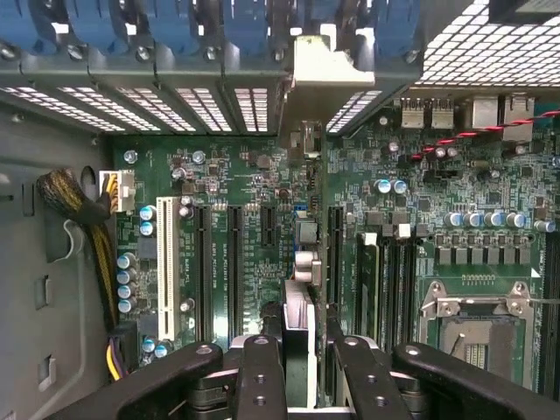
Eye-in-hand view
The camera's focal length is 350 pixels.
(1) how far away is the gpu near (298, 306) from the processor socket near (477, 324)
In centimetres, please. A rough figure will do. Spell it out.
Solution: Fifteen centimetres
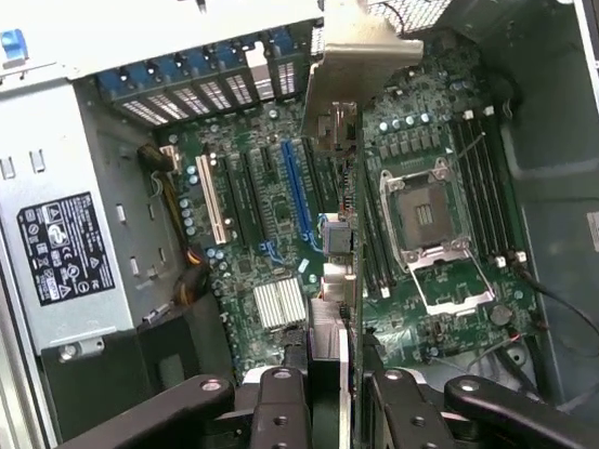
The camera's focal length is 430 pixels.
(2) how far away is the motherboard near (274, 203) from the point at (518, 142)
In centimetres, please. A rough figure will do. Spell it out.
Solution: Twenty-four centimetres
